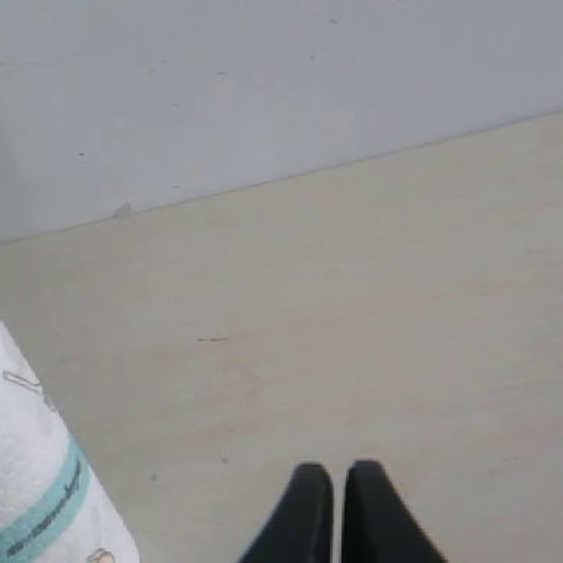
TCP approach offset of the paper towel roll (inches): 4.9
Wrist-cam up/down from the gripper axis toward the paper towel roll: down
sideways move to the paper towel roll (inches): left by 4.9
